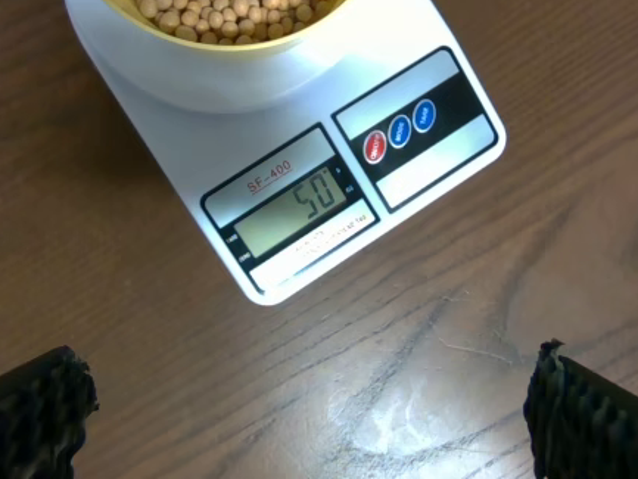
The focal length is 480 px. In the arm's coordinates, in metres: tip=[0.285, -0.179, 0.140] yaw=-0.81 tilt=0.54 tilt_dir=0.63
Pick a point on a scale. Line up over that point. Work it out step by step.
Scale: pixel (304, 174)
Where the gripper would land: (288, 303)
Error right in the picture ~ 0.006 m
Error up in the picture ~ 0.062 m
Picture right, in the arm's axes = (cos(yaw), sin(yaw)) = (cos(-0.81), sin(-0.81)) = (0.689, -0.724)
Picture up, in the arm's axes = (-sin(yaw), cos(yaw)) = (0.724, 0.689)
Move = error right * picture right + error up * picture up = 0.006 * (0.689, -0.724) + 0.062 * (0.724, 0.689) = (0.049, 0.038) m
Goal = tip + move = (0.285, -0.179) + (0.049, 0.038) = (0.334, -0.141) m
Length of the move = sqrt(0.049**2 + 0.038**2) = 0.062 m
Already lined up (within 0.02 m)? 0.062 >= 0.02, so no
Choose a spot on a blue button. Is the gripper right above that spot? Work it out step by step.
Blue button: pixel (425, 111)
Where the gripper would land: (288, 303)
Error right in the picture ~ 0.064 m
Error up in the picture ~ 0.094 m
Picture right, in the arm's axes = (cos(yaw), sin(yaw)) = (cos(-0.81), sin(-0.81)) = (0.689, -0.724)
Picture up, in the arm's axes = (-sin(yaw), cos(yaw)) = (0.724, 0.689)
Move = error right * picture right + error up * picture up = 0.064 * (0.689, -0.724) + 0.094 * (0.724, 0.689) = (0.112, 0.018) m
Goal = tip + move = (0.285, -0.179) + (0.112, 0.018) = (0.397, -0.161) m
Length of the move = sqrt(0.112**2 + 0.018**2) = 0.113 m
Lined up (within 0.02 m)? 0.113 >= 0.02, so no
